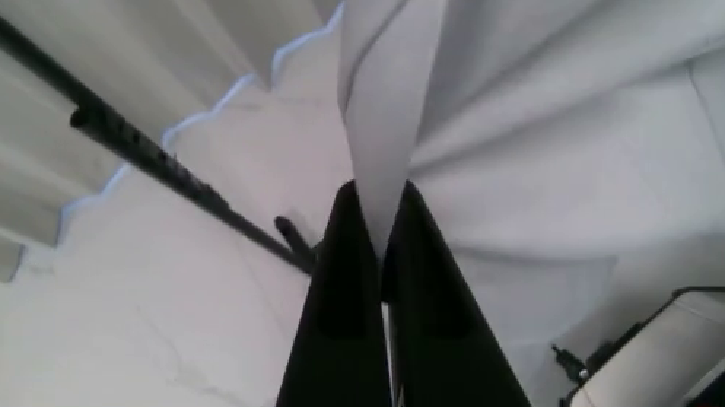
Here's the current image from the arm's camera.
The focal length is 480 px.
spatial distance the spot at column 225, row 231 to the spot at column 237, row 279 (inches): 5.4
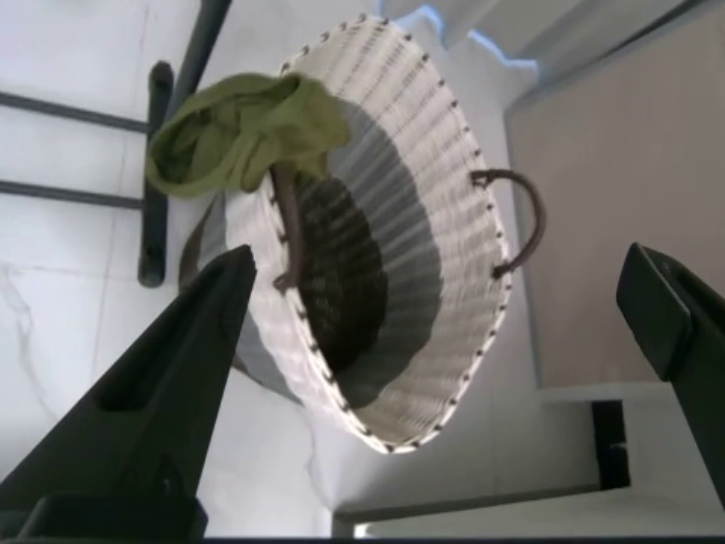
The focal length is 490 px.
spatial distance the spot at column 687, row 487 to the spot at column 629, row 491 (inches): 5.4
